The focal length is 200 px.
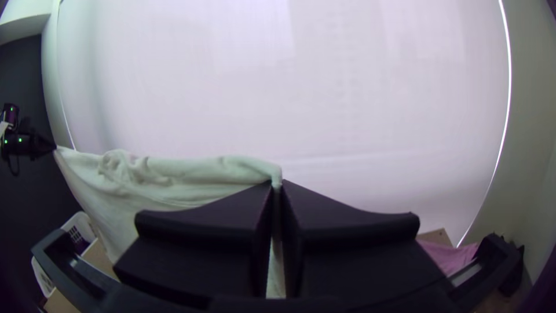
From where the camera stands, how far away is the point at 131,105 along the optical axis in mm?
485

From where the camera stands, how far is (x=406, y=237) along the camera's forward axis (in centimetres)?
3.8

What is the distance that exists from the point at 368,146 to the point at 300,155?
0.517ft

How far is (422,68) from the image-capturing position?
33.8 centimetres

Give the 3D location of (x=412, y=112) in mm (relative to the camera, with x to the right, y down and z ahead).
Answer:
(303, -47, 374)

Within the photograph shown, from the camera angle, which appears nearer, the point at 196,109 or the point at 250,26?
the point at 250,26

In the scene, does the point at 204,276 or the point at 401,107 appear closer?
the point at 204,276

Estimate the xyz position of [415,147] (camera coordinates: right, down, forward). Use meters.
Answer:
(0.332, 0.035, 0.398)

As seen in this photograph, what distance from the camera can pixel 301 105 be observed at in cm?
41.2

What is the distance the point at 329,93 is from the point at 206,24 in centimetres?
31.3

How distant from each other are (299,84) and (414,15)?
31.5cm

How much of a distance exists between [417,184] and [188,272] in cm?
56.8

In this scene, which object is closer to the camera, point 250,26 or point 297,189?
point 297,189

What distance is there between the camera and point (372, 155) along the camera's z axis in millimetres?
424

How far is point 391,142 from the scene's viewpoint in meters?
0.406

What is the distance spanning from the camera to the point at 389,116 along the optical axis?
38.8 centimetres

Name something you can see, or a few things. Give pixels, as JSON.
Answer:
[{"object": "pink cloth", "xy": [449, 255]}]

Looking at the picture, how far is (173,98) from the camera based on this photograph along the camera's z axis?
0.453 metres
